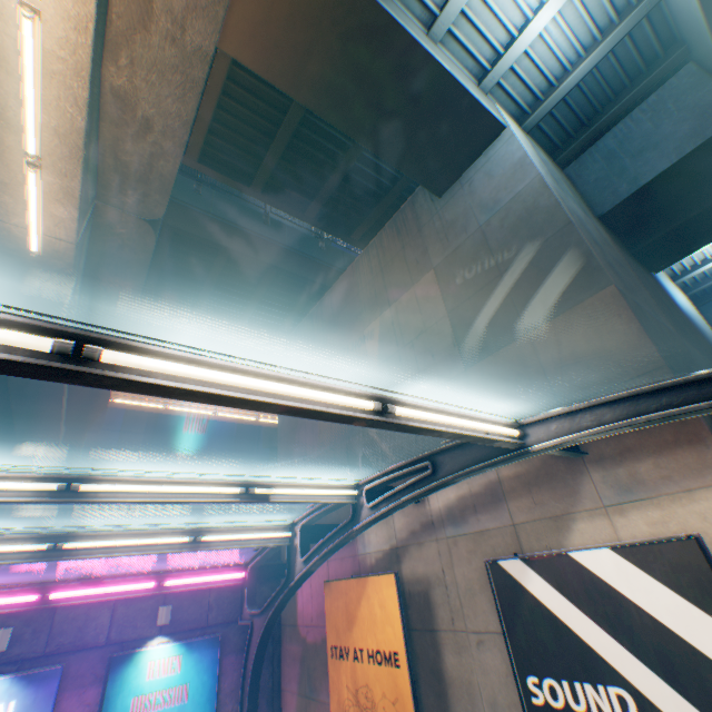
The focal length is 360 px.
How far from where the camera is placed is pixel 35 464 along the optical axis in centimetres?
1650

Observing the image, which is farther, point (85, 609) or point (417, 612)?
point (85, 609)

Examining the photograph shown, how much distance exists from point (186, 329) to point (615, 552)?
13605mm

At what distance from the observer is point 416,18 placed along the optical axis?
759cm

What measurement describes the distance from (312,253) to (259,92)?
635 cm

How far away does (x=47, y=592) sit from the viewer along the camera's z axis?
8.00 meters

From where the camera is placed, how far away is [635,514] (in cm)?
475

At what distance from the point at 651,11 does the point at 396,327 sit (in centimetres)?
901

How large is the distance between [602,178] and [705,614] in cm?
1030

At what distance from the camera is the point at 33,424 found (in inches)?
586

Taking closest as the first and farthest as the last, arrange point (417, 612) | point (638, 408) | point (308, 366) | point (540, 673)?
point (638, 408) → point (540, 673) → point (417, 612) → point (308, 366)

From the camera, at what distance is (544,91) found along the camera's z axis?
9.09 meters

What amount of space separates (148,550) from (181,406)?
12.3 m

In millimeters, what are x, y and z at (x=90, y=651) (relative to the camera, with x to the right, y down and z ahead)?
(-6411, 7137, 8602)

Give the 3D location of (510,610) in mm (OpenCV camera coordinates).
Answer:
(2140, 3531, 4945)

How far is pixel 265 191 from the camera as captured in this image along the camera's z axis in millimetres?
10648

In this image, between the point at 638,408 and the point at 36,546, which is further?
the point at 36,546

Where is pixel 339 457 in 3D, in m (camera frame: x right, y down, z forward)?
(-0.48, 3.04, 10.64)

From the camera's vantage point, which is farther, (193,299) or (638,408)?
(193,299)

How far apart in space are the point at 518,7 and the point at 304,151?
223 inches

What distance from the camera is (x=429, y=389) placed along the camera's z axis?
8281 mm

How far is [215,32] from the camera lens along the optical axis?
5578 mm

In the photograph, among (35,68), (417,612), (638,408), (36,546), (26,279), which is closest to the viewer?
(638,408)
